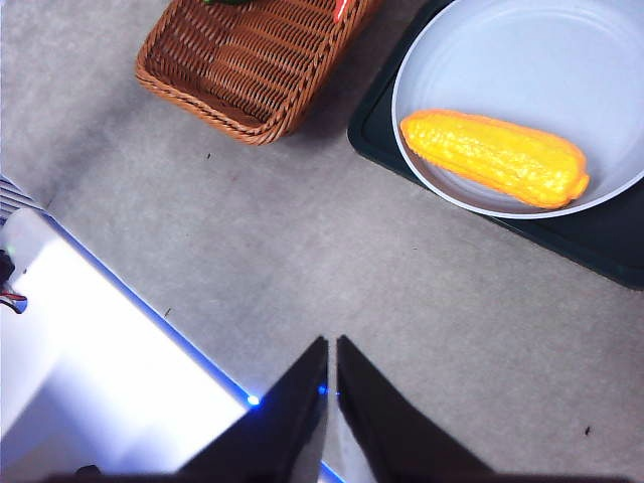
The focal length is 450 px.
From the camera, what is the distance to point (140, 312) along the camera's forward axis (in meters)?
0.432

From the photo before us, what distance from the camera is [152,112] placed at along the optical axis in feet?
1.656

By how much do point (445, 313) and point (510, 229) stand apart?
0.078 m

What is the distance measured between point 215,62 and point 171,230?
181 millimetres

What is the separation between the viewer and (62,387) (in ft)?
1.439

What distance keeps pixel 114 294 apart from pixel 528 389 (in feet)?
1.235

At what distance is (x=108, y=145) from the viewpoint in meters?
0.516

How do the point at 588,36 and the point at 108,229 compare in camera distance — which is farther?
the point at 108,229

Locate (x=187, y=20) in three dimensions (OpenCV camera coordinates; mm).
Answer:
(-142, -219, 454)

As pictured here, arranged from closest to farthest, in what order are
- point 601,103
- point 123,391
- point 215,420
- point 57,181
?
point 601,103 → point 215,420 → point 123,391 → point 57,181

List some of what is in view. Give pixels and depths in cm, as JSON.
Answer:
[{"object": "corn", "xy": [495, 156], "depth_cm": 31.1}, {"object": "plate", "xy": [523, 60], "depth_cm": 36.0}]

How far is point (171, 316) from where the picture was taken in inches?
16.65

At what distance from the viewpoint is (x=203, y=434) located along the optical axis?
0.374 metres

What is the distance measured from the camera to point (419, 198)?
0.367 metres

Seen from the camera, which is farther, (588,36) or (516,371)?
(588,36)

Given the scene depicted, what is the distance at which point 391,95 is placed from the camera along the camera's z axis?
39.8cm

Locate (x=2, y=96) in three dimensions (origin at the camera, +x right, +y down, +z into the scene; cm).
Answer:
(-44.9, -19.8, 62.1)

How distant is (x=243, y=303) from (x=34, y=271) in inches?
10.38
